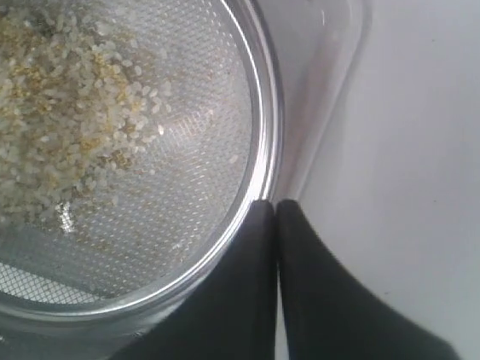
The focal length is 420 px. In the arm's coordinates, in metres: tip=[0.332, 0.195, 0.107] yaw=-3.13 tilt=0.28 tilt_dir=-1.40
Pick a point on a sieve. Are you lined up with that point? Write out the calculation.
Sieve: at (200, 181)
Spot straight below the gripper: (271, 187)
Offset right in the picture ≈ -0.037 m
Offset up in the picture ≈ 0.000 m
Picture right, in the arm's axes = (cos(yaw), sin(yaw)) = (cos(-3.13), sin(-3.13)) = (-1.000, -0.012)
Picture up, in the arm's axes = (-sin(yaw), cos(yaw)) = (0.012, -1.000)
Move = offset right × picture right + offset up × picture up = -0.037 × (-1.000, -0.012) + 0.000 × (0.012, -1.000) = (0.037, 0.000) m
Goal = tip + move = (0.332, 0.195) + (0.037, 0.000) = (0.369, 0.195) m
Distance to move = √(0.037² + 0.000²) = 0.037 m
Lined up (within 0.02 m)? 0.037 ≥ 0.02, so no
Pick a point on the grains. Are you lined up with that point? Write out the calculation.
Grains: at (63, 121)
Spot straight below the gripper: (271, 187)
Offset right in the picture ≈ -0.104 m
Offset up in the picture ≈ 0.030 m
Picture right, in the arm's axes = (cos(yaw), sin(yaw)) = (cos(-3.13), sin(-3.13)) = (-1.000, -0.012)
Picture up, in the arm's axes = (-sin(yaw), cos(yaw)) = (0.012, -1.000)
Move = offset right × picture right + offset up × picture up = -0.104 × (-1.000, -0.012) + 0.030 × (0.012, -1.000) = (0.104, -0.029) m
Goal = tip + move = (0.332, 0.195) + (0.104, -0.029) = (0.436, 0.166) m
Distance to move = √(0.104² + (-0.029)²) = 0.108 m
Lined up (within 0.02 m)? 0.108 ≥ 0.02, so no
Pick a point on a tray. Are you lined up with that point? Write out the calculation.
Tray: at (330, 53)
Spot straight below the gripper: (271, 187)
Offset right in the picture ≈ 0.029 m
Offset up in the picture ≈ 0.067 m
Picture right, in the arm's axes = (cos(yaw), sin(yaw)) = (cos(-3.13), sin(-3.13)) = (-1.000, -0.012)
Picture up, in the arm's axes = (-sin(yaw), cos(yaw)) = (0.012, -1.000)
Move = offset right × picture right + offset up × picture up = 0.029 × (-1.000, -0.012) + 0.067 × (0.012, -1.000) = (-0.028, -0.067) m
Goal = tip + move = (0.332, 0.195) + (-0.028, -0.067) = (0.304, 0.128) m
Distance to move = √((-0.028)² + (-0.067)²) = 0.073 m
Lined up (within 0.02 m)? 0.073 ≥ 0.02, so no
